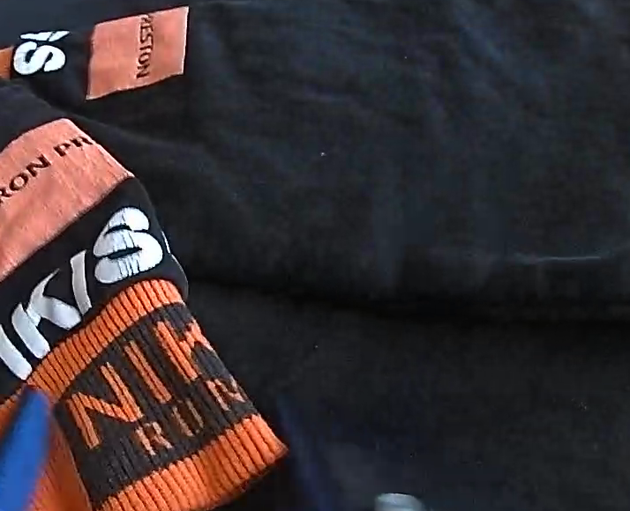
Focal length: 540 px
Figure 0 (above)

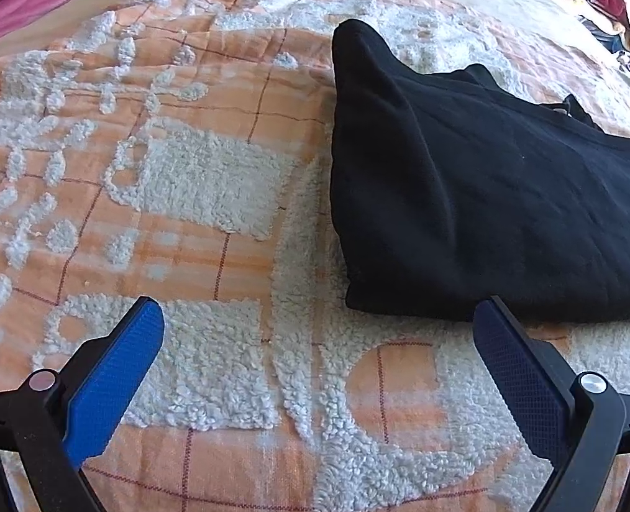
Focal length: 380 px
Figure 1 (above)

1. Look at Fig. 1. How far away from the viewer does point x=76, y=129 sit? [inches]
8.3
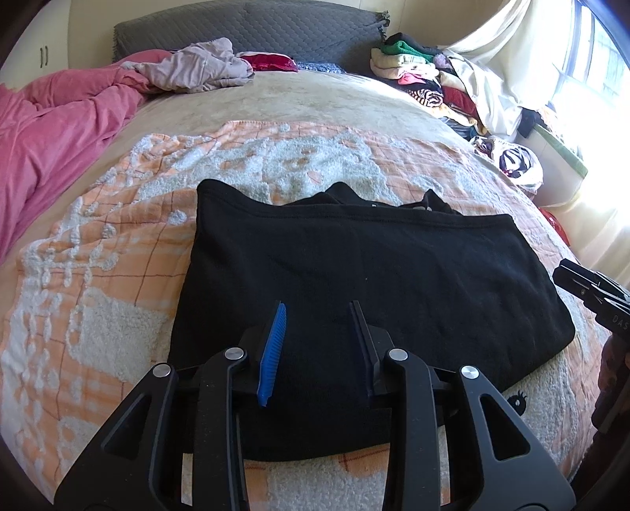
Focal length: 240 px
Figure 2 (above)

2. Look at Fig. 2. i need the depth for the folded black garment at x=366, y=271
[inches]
7.4
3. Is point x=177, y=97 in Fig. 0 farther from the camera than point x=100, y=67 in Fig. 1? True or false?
false
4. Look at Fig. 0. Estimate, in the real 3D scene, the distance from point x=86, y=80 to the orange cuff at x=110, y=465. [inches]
6.0
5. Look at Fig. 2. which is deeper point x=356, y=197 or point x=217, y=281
point x=356, y=197
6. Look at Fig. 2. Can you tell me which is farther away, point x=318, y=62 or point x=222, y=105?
point x=318, y=62
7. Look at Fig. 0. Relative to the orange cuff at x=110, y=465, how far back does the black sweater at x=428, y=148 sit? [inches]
2.6
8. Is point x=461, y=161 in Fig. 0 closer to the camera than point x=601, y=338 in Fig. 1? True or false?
true
